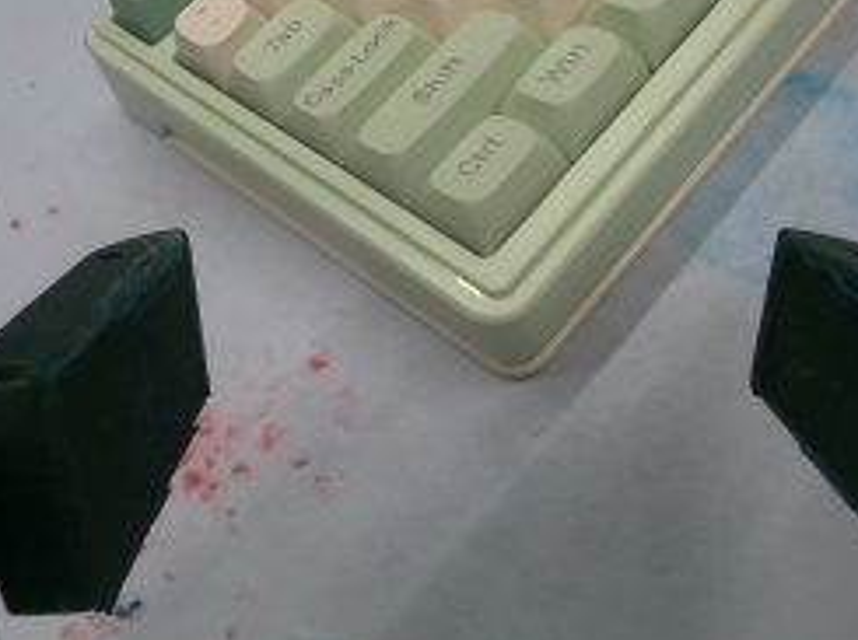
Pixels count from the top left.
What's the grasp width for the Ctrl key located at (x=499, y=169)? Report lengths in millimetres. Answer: Roughly 22 mm
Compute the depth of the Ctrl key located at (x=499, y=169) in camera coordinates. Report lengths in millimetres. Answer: Roughly 126 mm
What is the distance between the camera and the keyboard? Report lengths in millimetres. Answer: Roughly 137 mm
